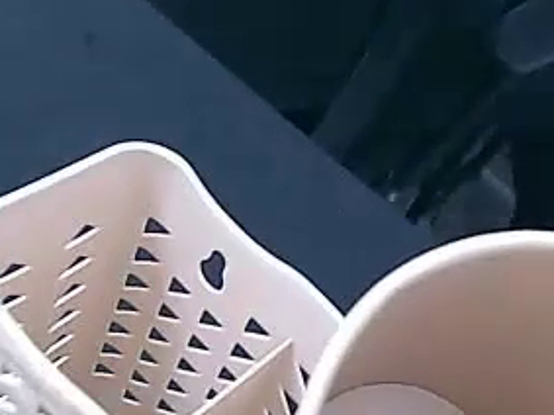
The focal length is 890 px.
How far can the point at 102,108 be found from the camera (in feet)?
1.535

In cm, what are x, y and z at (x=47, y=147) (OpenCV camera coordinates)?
(-10.9, -2.8, 44.3)

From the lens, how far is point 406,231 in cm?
48.0

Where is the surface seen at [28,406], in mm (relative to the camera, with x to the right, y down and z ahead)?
(-66, 53, 240)

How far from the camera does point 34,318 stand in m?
0.298

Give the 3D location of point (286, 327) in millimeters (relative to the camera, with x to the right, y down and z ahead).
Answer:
(3, 38, 283)

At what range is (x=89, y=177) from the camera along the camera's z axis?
10.80 inches

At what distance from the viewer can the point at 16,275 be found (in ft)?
0.908

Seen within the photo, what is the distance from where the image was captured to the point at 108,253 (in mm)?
306

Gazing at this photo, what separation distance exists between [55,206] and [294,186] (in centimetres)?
21.7

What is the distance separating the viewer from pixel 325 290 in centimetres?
44.1

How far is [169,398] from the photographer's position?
1.127 feet

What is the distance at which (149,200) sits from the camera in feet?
0.975
